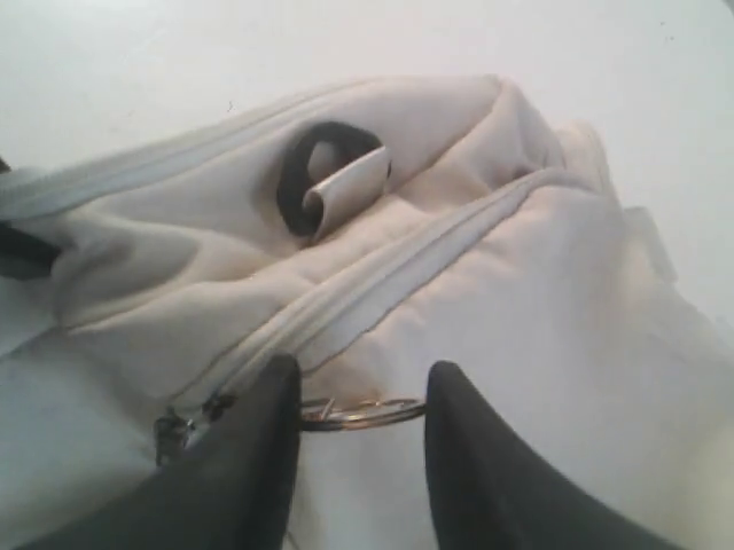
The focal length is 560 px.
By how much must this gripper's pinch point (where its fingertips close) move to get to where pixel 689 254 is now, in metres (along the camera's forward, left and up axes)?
(0.291, -0.234, 0.029)

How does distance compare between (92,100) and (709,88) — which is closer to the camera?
(92,100)

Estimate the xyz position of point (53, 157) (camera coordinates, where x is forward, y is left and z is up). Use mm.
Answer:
(379, 208, 62)

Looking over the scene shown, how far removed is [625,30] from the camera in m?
0.489

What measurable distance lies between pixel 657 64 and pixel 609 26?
0.170ft

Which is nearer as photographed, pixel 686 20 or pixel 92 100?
pixel 92 100

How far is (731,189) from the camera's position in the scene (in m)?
0.438

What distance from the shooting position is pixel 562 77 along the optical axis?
46.1cm

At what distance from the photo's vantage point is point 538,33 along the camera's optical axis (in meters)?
0.475

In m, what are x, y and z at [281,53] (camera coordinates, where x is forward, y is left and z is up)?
(0.436, 0.064, 0.152)

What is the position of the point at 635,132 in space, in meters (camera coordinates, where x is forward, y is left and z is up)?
(0.448, -0.213, 0.093)

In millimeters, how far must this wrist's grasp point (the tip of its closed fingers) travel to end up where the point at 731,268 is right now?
393

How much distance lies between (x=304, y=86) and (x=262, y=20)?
6.9cm

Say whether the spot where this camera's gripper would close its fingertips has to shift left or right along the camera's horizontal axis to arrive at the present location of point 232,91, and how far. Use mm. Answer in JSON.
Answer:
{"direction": "left", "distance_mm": 97}

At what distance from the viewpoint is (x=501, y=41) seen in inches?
18.40

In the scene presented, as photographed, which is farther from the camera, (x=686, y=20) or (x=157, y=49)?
(x=686, y=20)

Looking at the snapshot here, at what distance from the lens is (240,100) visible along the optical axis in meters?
0.415

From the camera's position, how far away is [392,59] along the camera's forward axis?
447 millimetres

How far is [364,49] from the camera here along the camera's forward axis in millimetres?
447

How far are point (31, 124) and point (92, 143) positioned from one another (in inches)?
1.70

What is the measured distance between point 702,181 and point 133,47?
1.446ft

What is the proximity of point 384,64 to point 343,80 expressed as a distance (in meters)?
0.037

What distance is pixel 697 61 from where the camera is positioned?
1.593 feet

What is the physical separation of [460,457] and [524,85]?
16.72 inches
